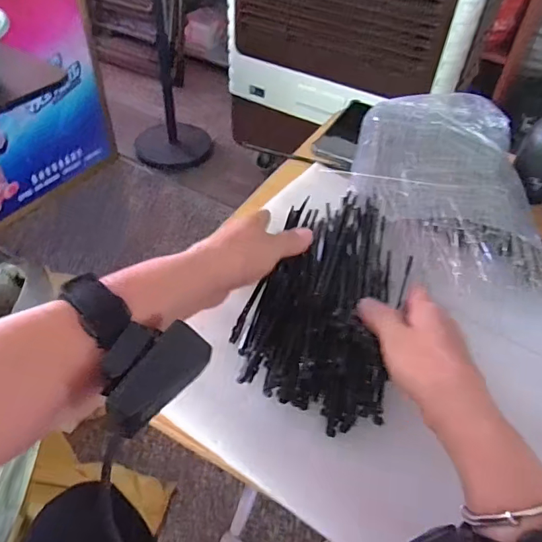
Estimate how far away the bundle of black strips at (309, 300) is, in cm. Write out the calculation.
Edges: (348, 192), (342, 432)
Real size ≈ 22.4 cm
Size in the image = √((348 - 342)² + (432 - 192)²) = 240 px
Focal length ≈ 470 px
Distance from the camera = focal length · real size / size in the image = 470 · 22.4 / 240 = 43.9 cm
